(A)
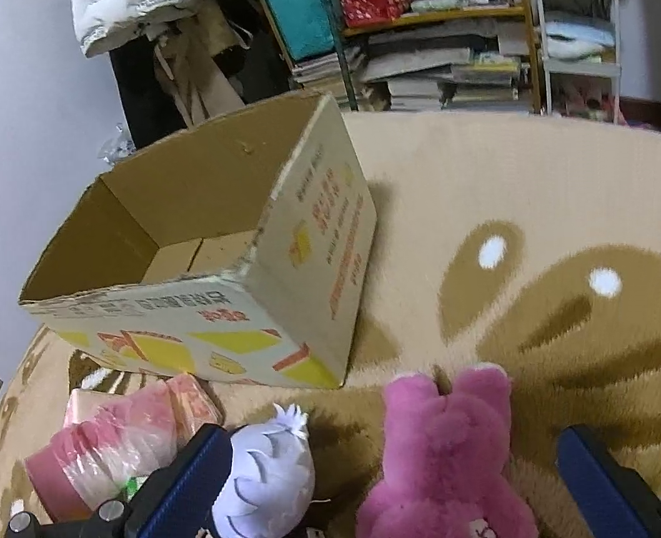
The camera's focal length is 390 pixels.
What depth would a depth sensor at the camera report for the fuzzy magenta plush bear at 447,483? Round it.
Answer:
Close to 13 cm.
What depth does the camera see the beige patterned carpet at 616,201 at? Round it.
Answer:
The camera is 22 cm from the beige patterned carpet at 616,201.
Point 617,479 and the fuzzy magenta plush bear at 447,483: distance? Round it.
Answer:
~8 cm
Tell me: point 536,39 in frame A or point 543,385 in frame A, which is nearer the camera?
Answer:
Point 543,385 in frame A.
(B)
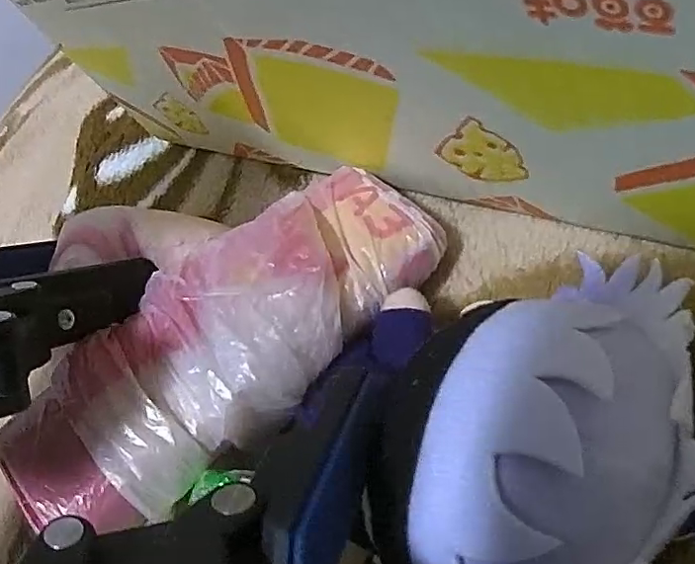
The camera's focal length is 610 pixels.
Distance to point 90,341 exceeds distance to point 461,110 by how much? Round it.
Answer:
Something like 3 cm.
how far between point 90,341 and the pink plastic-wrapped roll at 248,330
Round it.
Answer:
Best guess: 5 cm.
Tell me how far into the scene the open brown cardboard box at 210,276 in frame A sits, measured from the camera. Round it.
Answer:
Estimated at 14 cm.
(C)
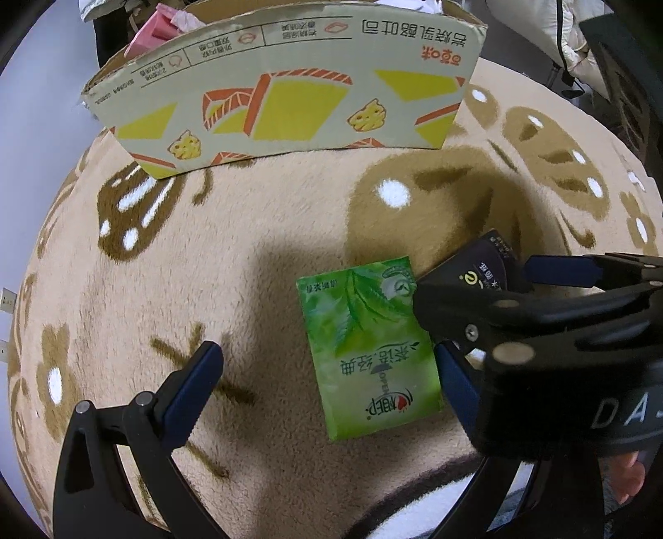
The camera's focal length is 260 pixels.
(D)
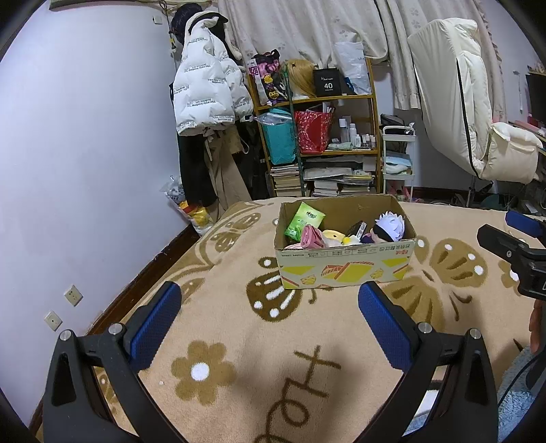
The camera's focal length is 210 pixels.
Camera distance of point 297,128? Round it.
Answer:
Point 297,128 sits about 112 cm away.
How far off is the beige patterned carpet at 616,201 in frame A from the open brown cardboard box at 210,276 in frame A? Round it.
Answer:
About 27 cm apart.
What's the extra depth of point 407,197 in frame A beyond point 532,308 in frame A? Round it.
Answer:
Just about 11 cm.
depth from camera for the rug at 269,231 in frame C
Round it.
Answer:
Estimated at 15 cm.
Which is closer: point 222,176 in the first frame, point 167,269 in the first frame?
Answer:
Point 222,176 in the first frame is the nearer one.
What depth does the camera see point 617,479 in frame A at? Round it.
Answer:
Looks like 6 cm.
